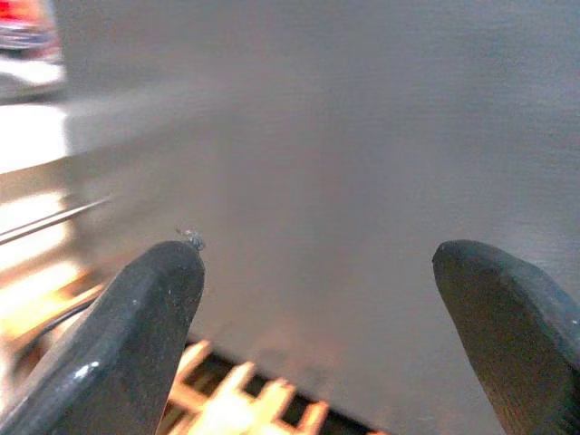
Can you tell me whether the point at column 17, row 256 or the point at column 349, row 53 is closer to the camera?
the point at column 349, row 53
closer one? the point at column 460, row 18 / the point at column 351, row 421
the point at column 460, row 18
Could you check which is nearer to the camera, the point at column 225, row 17 or the point at column 22, row 161?
the point at column 225, row 17
I'd like the distance from the camera to the point at column 91, row 144. Give it in cm.
28.7 centimeters
Q: distance between the point at column 349, row 53 and the point at column 460, row 18 in cm?
4.6 centimeters
